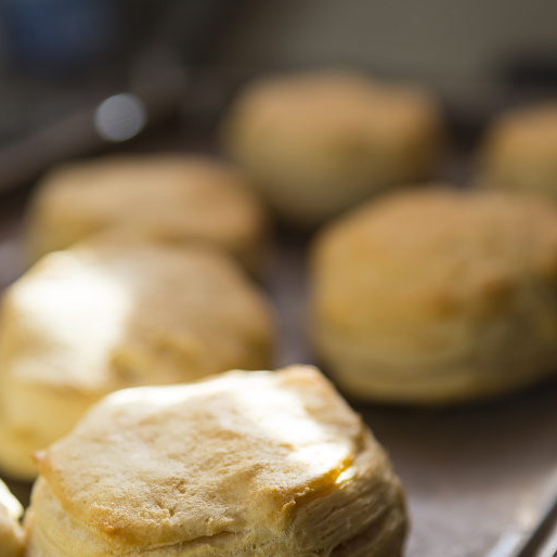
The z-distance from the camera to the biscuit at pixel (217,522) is 257 mm.
